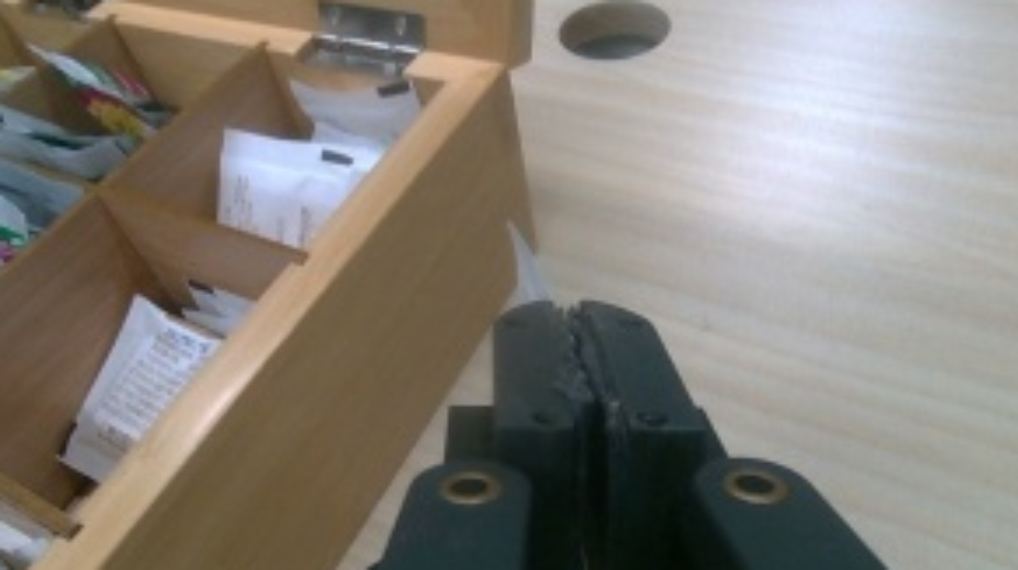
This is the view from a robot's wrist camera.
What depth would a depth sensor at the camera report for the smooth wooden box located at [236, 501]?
0.157 m
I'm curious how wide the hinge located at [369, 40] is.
0.017 m
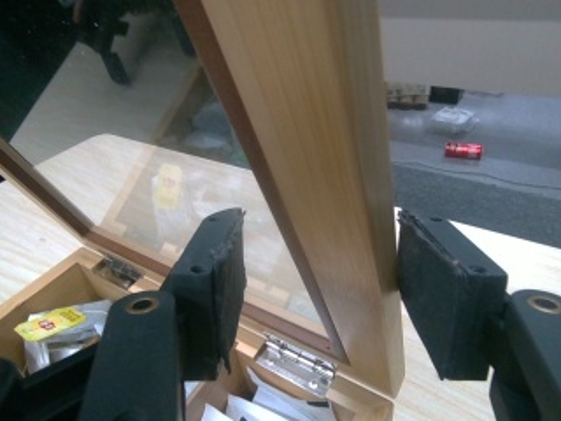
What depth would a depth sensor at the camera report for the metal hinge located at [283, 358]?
0.185 m
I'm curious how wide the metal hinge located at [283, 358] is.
0.015 m
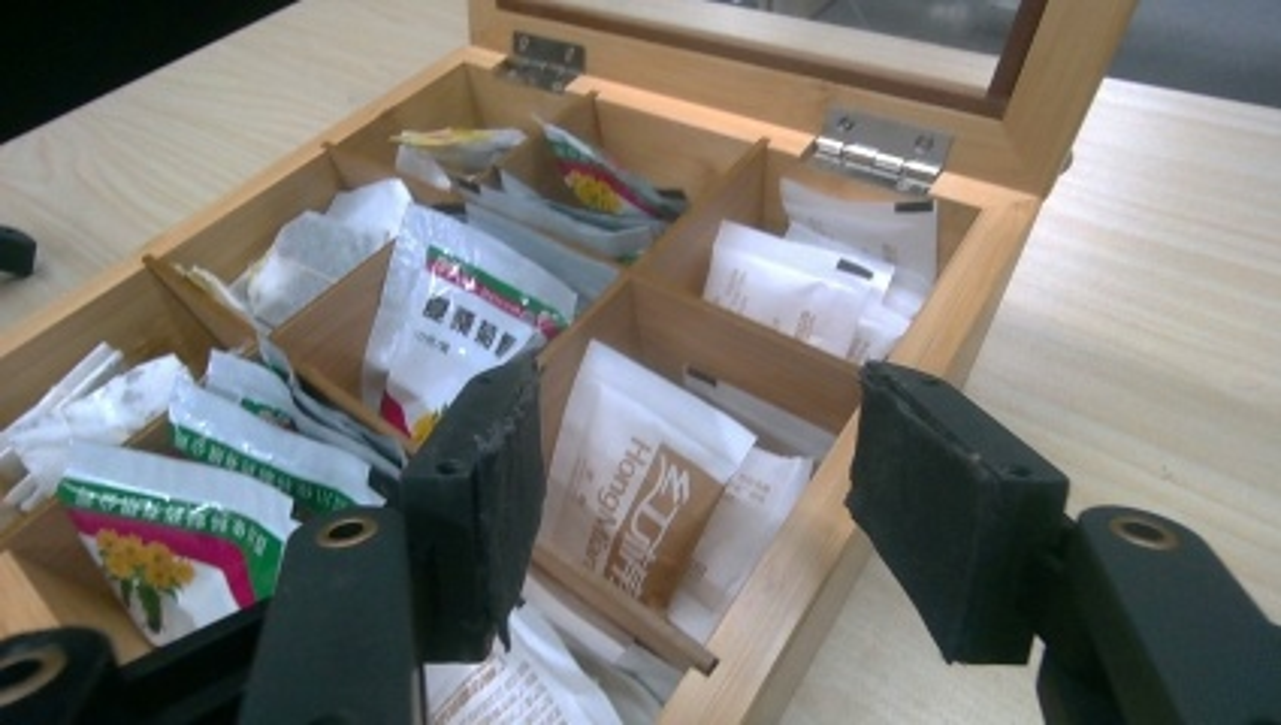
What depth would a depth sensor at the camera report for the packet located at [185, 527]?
0.146 m
